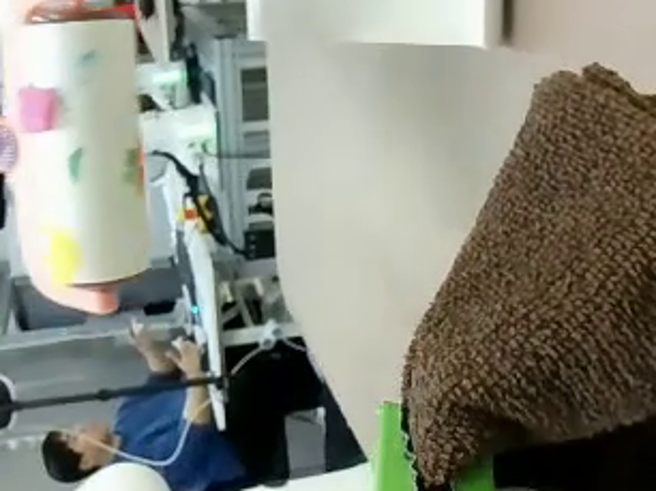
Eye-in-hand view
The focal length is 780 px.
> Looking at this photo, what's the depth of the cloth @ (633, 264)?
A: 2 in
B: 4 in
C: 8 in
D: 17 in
B: 4 in
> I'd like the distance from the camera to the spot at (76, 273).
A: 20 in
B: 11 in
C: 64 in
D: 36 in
B: 11 in
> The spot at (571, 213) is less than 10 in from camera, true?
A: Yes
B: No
A: Yes
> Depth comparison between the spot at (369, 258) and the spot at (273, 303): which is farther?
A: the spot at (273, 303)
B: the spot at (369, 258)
A: the spot at (273, 303)
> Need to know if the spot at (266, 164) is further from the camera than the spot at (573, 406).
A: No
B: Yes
B: Yes
